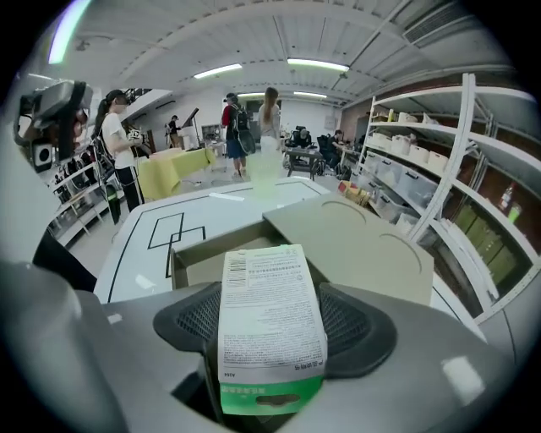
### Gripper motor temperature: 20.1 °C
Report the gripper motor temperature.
The gripper motor temperature is 20.1 °C.

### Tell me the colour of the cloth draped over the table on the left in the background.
Yellow

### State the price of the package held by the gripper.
Can't tell from the photo

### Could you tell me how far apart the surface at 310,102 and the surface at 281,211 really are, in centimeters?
roughly 615 centimeters

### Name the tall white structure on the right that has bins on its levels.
A shelving unit

